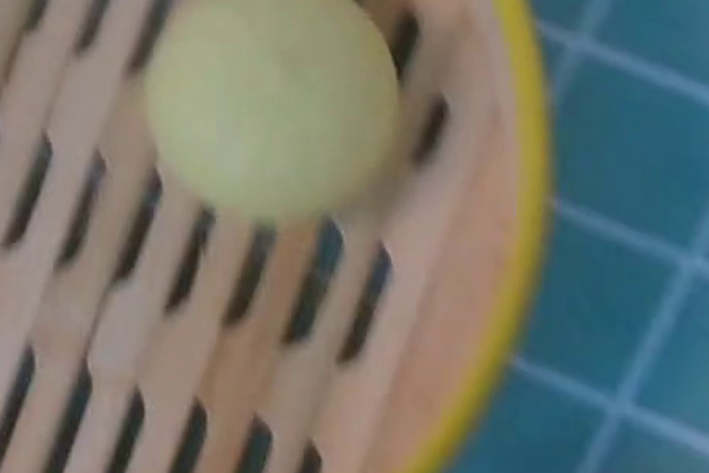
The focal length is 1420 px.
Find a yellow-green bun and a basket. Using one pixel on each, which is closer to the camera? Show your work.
Yellow-green bun: pixel (273, 85), depth ≈ 29.7 cm
Basket: pixel (22, 414), depth ≈ 33.8 cm
Depths: 29.7 < 33.8
Closer: yellow-green bun
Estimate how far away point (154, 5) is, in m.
0.340
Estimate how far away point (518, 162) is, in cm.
29.2
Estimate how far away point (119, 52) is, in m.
0.339
